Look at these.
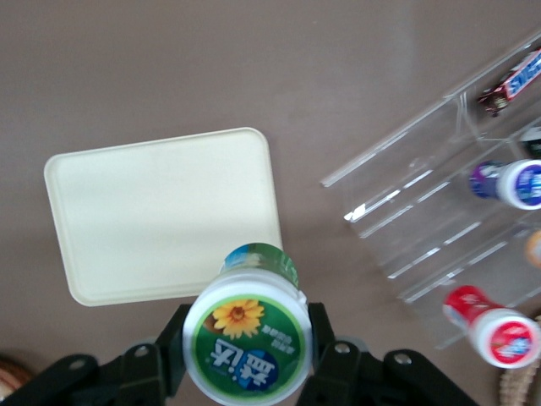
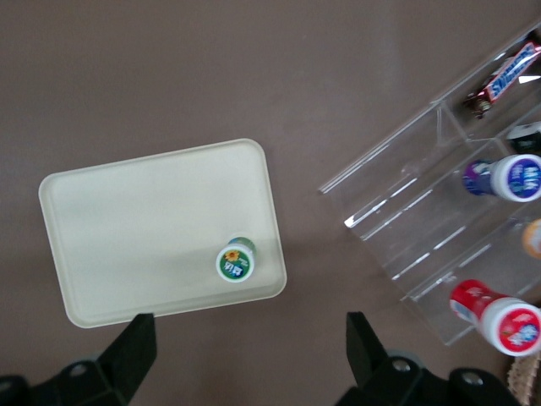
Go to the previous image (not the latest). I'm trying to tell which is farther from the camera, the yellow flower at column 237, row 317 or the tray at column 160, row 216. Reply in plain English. Of the pair the yellow flower at column 237, row 317 and the tray at column 160, row 216, the one farther out is the tray.
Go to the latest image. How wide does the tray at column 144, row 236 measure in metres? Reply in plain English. The breadth of the tray at column 144, row 236 is about 0.271 metres.
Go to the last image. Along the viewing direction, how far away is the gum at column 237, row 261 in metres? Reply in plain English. The depth of the gum at column 237, row 261 is 0.452 metres.
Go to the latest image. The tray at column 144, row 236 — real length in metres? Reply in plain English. The object referred to as the tray at column 144, row 236 is roughly 0.390 metres long.
